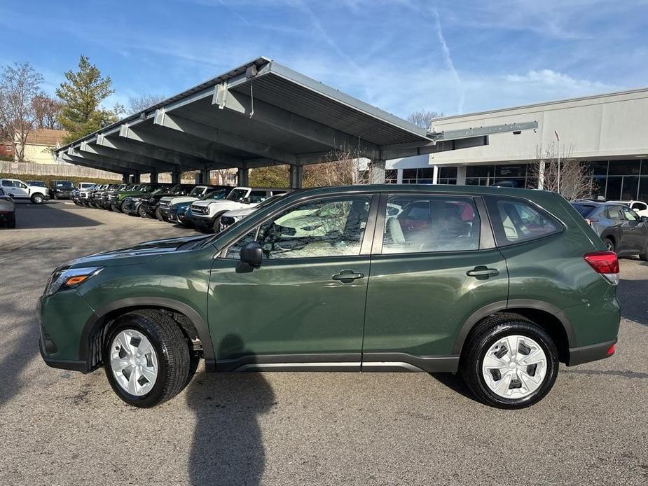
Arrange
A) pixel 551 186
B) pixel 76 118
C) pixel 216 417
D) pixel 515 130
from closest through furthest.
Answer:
pixel 216 417
pixel 515 130
pixel 551 186
pixel 76 118

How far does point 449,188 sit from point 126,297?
268 cm

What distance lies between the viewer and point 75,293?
346cm

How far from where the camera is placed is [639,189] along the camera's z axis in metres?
25.7

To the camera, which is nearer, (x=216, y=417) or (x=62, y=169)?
(x=216, y=417)

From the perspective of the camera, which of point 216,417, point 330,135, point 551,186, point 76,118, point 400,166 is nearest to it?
point 216,417

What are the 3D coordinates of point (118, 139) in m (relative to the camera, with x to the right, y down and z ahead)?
(-13.96, -7.05, 30.92)

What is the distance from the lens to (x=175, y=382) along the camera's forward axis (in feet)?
11.3

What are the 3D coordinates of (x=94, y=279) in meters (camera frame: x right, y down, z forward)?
(-1.74, 0.28, 3.46)

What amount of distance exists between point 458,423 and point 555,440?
0.65 meters

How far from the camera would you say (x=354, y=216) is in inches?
143

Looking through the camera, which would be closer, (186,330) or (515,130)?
(186,330)

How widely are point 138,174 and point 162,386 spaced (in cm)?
4772

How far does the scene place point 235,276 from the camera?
3389mm

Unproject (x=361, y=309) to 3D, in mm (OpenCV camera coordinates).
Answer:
(278, 495, 3412)

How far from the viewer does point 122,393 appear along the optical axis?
11.6ft

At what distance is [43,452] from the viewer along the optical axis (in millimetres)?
2932

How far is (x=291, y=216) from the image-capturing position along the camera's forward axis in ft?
12.1

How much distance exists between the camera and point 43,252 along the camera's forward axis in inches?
441

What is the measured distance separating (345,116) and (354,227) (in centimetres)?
1316

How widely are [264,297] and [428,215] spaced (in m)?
1.46

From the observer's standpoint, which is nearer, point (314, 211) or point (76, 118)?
point (314, 211)

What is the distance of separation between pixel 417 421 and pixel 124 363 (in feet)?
7.49
